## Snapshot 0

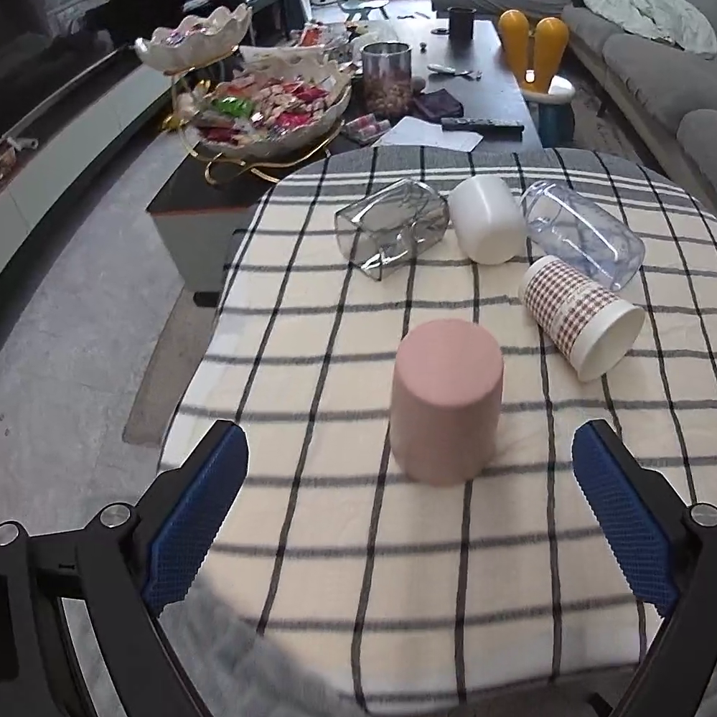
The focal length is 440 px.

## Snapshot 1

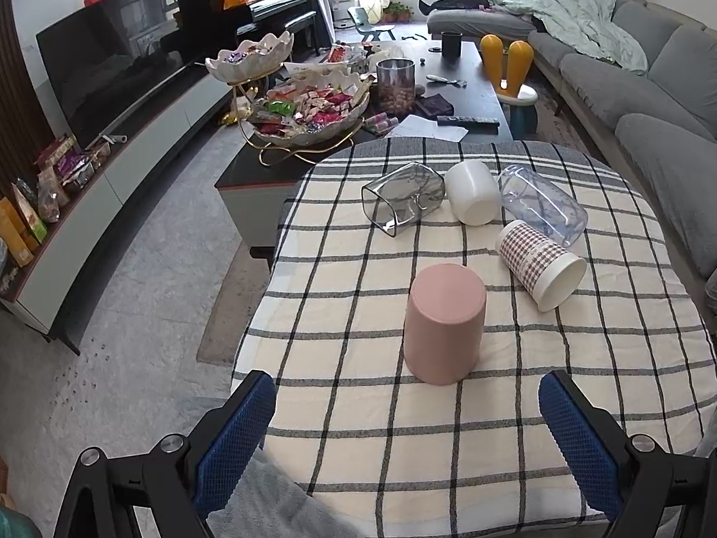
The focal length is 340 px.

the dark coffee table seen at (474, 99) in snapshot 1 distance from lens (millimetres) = 893
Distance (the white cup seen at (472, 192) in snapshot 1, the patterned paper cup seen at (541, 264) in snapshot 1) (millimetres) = 130
